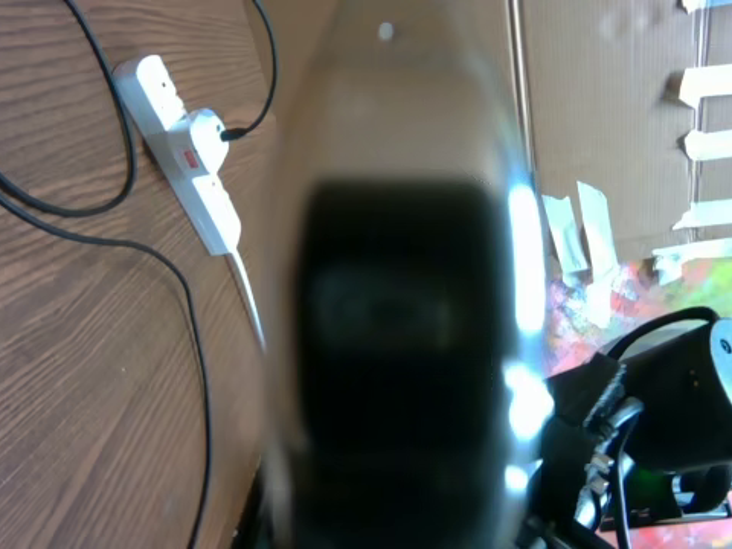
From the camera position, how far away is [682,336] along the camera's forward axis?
8.34 inches

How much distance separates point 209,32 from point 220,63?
0.126 ft

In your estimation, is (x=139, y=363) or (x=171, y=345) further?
(x=171, y=345)

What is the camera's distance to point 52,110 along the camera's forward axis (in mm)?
358

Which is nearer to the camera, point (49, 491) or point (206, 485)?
point (49, 491)

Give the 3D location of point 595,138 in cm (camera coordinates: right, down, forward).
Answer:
(42.7, -25.4, 89.4)

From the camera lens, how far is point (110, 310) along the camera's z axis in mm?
381

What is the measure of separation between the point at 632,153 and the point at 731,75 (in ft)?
0.67

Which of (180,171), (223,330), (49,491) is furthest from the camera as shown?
(223,330)

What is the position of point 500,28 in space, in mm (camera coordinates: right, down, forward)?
(230, -418, 825)

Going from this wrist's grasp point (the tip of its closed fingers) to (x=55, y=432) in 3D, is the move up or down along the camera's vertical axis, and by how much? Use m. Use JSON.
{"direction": "down", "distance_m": 0.063}

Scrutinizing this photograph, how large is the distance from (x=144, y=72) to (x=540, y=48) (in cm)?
66.9

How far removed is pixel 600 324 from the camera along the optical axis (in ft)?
3.49

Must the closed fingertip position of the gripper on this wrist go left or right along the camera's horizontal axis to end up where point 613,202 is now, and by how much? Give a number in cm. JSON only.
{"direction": "right", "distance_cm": 48.4}

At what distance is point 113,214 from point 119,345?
0.10 metres

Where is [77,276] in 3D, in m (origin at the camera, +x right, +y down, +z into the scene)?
(-0.199, 0.002, 0.354)

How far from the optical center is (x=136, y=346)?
40.3 centimetres

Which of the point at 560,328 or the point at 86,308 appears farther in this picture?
the point at 560,328

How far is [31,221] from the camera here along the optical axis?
0.29 meters

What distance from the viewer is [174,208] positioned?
0.50 m

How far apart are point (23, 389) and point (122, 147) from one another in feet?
0.72

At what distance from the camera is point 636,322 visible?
1057 mm

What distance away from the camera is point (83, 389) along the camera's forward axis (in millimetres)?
340

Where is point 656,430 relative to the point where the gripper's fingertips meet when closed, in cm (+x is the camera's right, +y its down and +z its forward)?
(12.2, 3.4, 11.2)

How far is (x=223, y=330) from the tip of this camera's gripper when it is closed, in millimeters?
488

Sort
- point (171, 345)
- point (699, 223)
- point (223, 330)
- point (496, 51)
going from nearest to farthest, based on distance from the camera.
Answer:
point (171, 345) → point (223, 330) → point (496, 51) → point (699, 223)

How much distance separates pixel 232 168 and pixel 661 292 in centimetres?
90.5
